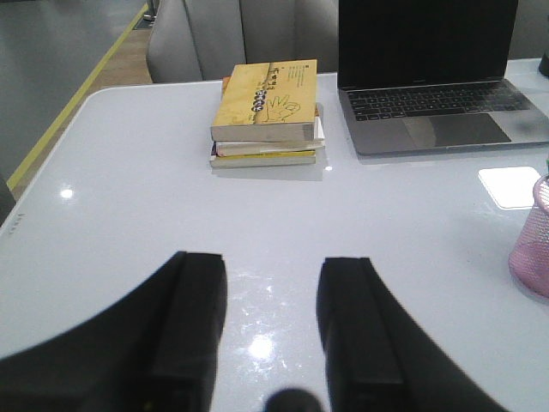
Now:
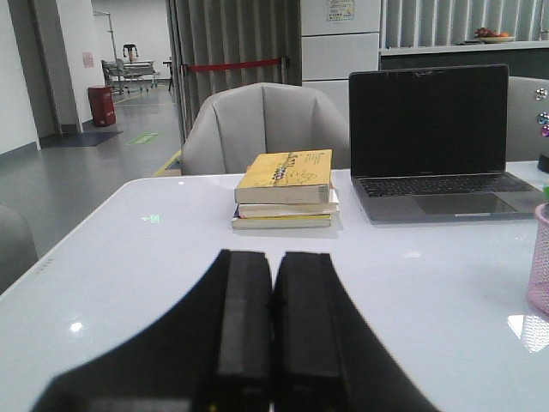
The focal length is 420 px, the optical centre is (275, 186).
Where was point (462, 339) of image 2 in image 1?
[442, 316]
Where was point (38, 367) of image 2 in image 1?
hidden
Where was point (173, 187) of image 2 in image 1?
[142, 103]
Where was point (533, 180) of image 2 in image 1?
[532, 91]
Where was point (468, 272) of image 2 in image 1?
[454, 227]
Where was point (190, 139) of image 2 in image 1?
[154, 31]
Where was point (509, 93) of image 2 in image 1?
out of view
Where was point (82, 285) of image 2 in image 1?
[59, 251]
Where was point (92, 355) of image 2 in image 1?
hidden
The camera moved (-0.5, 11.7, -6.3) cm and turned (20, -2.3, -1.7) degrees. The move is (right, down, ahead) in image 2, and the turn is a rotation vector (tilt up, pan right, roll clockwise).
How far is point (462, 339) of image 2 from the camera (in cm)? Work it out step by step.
In image 1: (442, 316)
Lens distortion: small
With the camera's turn undone = (442, 316) rotated by (-20, 2.3, 1.7) degrees = (491, 517)
Disparity in y = 517 - 339 = 178 px
Pixels from centre = 517 - 186 = 331 px
Depth = (focal length * move down - pixels from centre * move ahead) / disparity = (420 * 11.7 - 331 * (-6.3)) / 178 = (4914 - (-2085.3)) / 178 = 6999.3 / 178 = 39.3 cm
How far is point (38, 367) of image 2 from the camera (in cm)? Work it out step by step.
In image 1: hidden, so can't triangulate
Estimated depth: about 38.6 cm
